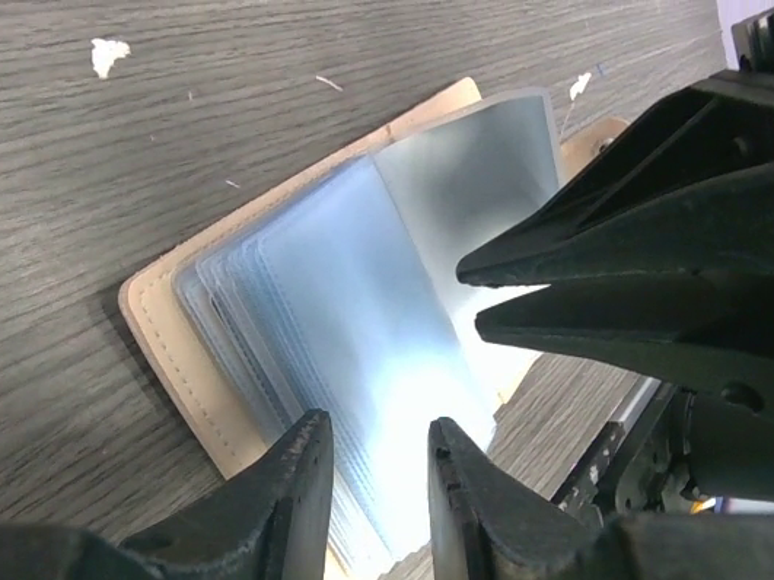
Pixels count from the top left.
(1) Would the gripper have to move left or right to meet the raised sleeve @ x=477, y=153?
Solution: right
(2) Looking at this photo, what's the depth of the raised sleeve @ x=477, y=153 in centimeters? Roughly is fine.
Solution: 21 cm
